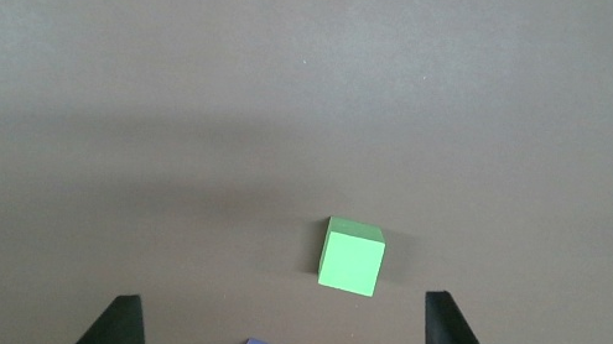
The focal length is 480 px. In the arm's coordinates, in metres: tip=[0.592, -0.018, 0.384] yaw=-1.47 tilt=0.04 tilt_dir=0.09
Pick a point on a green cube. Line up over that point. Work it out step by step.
Green cube: at (352, 258)
Going straight down, the gripper lands at: (304, 150)
Gap right in the image ~ 0.049 m
Gap up in the image ~ -0.108 m
Image right, in the arm's axes = (cos(yaw), sin(yaw)) = (cos(-1.47), sin(-1.47)) = (0.101, -0.995)
Image up, in the arm's axes = (-sin(yaw), cos(yaw)) = (0.995, 0.101)
Move = gap right * image right + gap up * image up = 0.049 * (0.101, -0.995) + (-0.108) * (0.995, 0.101) = (-0.103, -0.060) m
New position = tip + move = (0.592, -0.018) + (-0.103, -0.060) = (0.489, -0.078) m
Length of the move = sqrt((-0.103)**2 + (-0.060)**2) = 0.119 m
Lined up already (within 0.02 m)? 0.119 >= 0.02, so no
